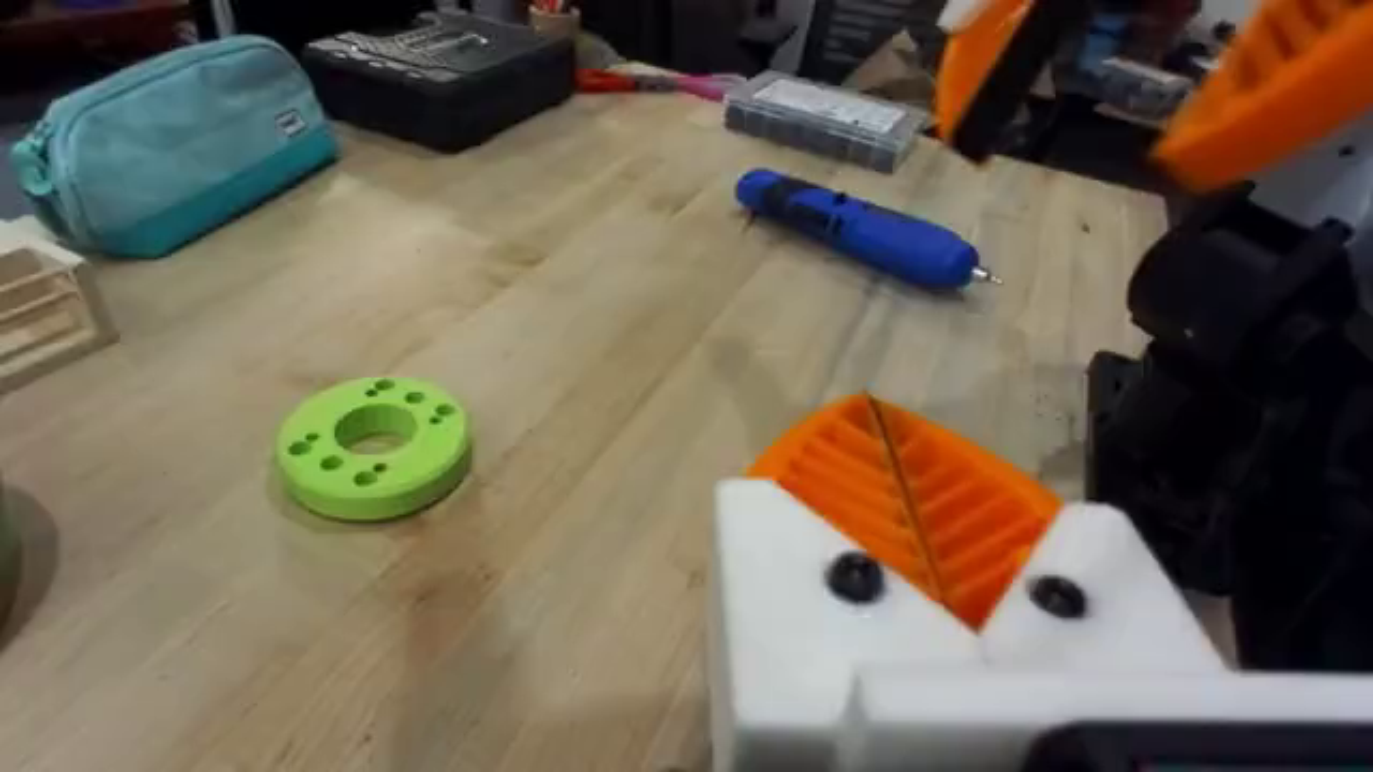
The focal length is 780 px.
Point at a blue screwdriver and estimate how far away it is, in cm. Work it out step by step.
Position in the image: (859, 226)
Opposite edges: (736, 184), (991, 280)
Apparent size = √((991 − 736)² + (280 − 184)²) = 272 px
Actual size ≈ 21.9 cm
Depth = focal length × actual size / apparent size = 780 × 21.9 / 272 = 62.8 cm
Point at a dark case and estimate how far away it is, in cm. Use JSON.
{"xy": [438, 80], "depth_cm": 67.1}
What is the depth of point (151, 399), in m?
0.41
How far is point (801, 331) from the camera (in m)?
0.54
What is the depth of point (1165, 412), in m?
0.39
